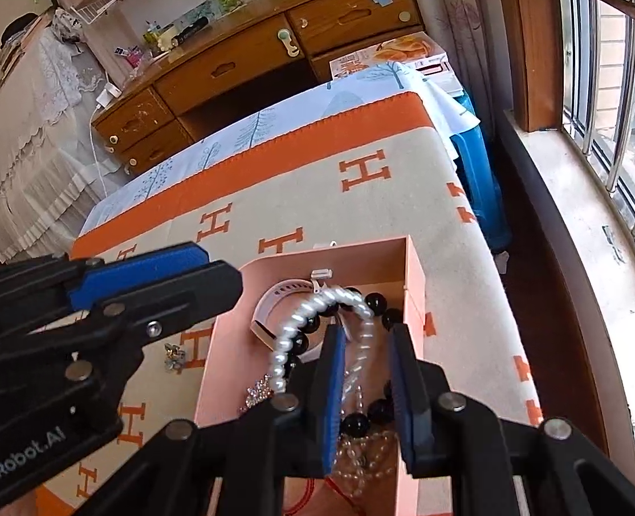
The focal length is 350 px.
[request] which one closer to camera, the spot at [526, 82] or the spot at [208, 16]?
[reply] Closer: the spot at [526, 82]
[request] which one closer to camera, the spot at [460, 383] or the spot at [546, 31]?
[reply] Closer: the spot at [460, 383]
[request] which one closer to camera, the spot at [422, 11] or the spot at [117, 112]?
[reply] Closer: the spot at [422, 11]
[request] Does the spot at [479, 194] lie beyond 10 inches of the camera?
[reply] Yep.
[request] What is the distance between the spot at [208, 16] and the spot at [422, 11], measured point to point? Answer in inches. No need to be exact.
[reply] They're about 39 inches apart.
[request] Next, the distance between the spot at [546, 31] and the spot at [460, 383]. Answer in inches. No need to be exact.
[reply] roughly 28 inches
